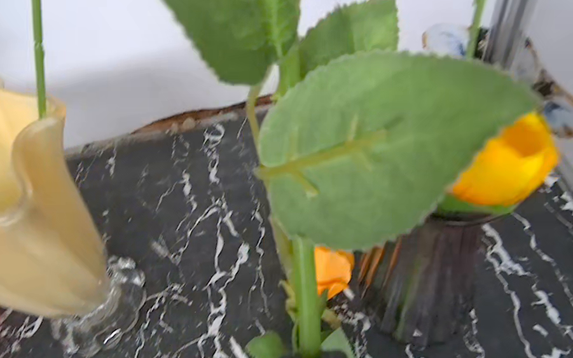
1. Report the point-to-point distance between the dark purple vase at pixel (420, 286) and the spot at pixel (453, 68). (Unit: cm) A rough figure will do.
approx. 28 centimeters
2. Tell me the distance from the camera to the dark purple vase at pixel (420, 286). (Unit: cm) A rough figure will do.
approx. 31 centimeters
3. Looking at this photo, is the spot at pixel (75, 221) farther from the camera than the spot at pixel (453, 68)? Reply YES or NO.
YES
4. Which one is more in the foreground, the spot at pixel (507, 199) or the spot at pixel (491, 273)?
the spot at pixel (507, 199)
5. Now find how far the spot at pixel (535, 36) is from the spot at pixel (30, 107). (Unit: cm) A rough figure will do.
approx. 56 centimeters
6. How much farther off is the spot at pixel (535, 36) than the spot at pixel (30, 107)? (Unit: cm) A rough figure will do.
approx. 22 centimeters
7. distance the spot at pixel (491, 273) and the spot at pixel (75, 221)
(Unit: cm) A rough figure will do.
approx. 37 centimeters
